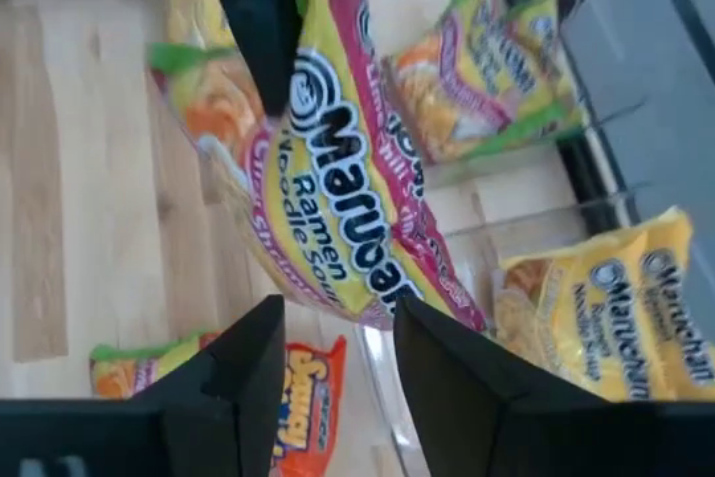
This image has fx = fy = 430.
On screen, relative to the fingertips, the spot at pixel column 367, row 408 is lower.
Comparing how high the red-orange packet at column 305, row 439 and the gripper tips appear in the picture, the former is lower.
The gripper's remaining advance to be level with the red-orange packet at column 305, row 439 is 150 mm.
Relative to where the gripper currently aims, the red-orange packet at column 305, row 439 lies 7 mm left and 195 mm down.
